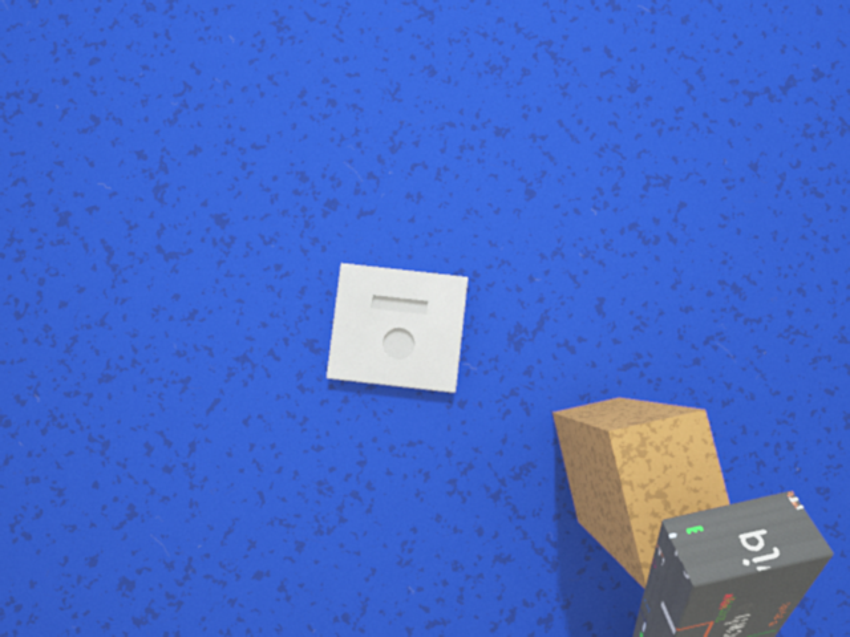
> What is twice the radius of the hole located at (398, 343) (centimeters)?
1.9
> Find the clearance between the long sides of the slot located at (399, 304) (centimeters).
0.8
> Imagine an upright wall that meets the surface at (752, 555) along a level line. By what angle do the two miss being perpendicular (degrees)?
41
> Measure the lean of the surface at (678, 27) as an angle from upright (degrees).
90
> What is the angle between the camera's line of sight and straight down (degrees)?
5
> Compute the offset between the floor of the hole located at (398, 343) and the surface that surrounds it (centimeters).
0.4
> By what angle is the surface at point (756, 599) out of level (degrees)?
49
